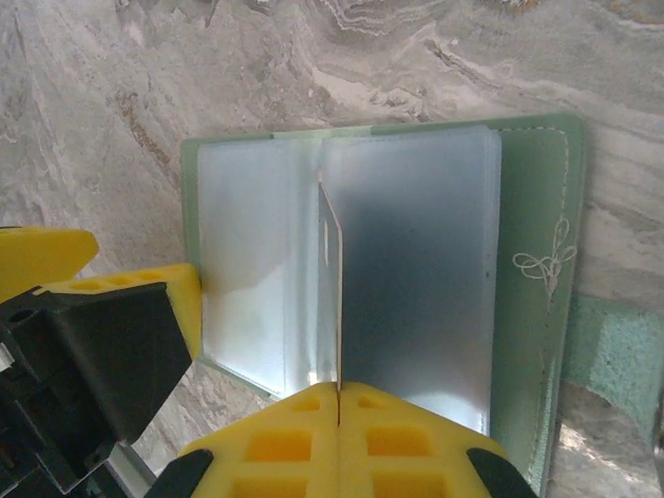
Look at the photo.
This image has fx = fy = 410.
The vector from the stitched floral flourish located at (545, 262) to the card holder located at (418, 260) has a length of 31 millimetres.
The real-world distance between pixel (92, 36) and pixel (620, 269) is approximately 304 millimetres.
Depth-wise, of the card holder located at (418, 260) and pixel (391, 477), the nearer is pixel (391, 477).
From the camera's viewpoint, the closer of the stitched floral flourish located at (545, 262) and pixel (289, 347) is the stitched floral flourish located at (545, 262).
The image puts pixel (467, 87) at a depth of 109 millimetres.
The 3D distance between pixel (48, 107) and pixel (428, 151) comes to 336 millimetres.
